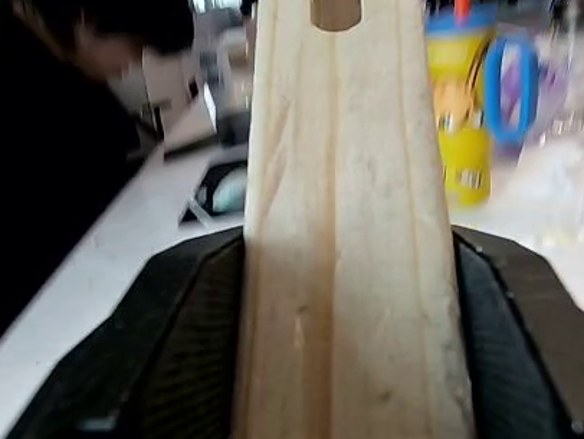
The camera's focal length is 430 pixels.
Judge whether the loose slotted leg at <343, 118> lies more than 3.7 cm away from the camera. True or false? true
Judge whether the point at <82, 32> lies more than 50 cm away from the camera. True or false? true
Judge whether the point at <495, 248> lies more than 8.8 cm away from the camera. True or false? false
Judge whether the point at <371, 156> lies more than 20 cm away from the camera. True or false? false
Judge whether the point at <423, 161> lies more than 4.2 cm away from the camera. True or false? true
Judge whether the point at <410, 65> lies more than 20 cm away from the camera. True or false? false
Distance between the loose slotted leg at <343, 118> and the point at <82, 32> please
Report lengths in cm. 86.9 cm
